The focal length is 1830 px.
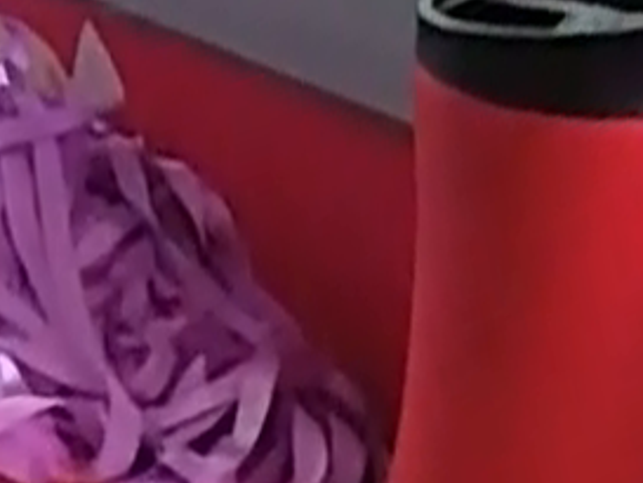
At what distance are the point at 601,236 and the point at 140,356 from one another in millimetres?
202

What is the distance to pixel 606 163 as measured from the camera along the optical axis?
15.26 inches

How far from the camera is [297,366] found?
588 mm

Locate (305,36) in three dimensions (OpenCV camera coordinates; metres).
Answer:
(-0.009, -0.106, 0.958)

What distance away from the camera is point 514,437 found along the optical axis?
40.9 centimetres

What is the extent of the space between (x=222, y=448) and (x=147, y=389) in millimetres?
37

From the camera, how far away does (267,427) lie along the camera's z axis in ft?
1.77

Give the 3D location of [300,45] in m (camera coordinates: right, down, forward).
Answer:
(-0.011, -0.102, 0.965)

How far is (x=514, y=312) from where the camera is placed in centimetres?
39.7

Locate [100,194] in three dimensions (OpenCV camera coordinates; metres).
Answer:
(-0.077, -0.016, 0.638)

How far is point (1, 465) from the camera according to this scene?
49.2cm

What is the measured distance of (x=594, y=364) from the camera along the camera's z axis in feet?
1.34

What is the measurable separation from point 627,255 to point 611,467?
0.05 meters

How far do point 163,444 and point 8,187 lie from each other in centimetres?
14.3

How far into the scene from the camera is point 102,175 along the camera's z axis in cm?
64.3

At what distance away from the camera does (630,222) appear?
1.300 feet

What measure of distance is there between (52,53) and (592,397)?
404 millimetres

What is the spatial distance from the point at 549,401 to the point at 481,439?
18mm
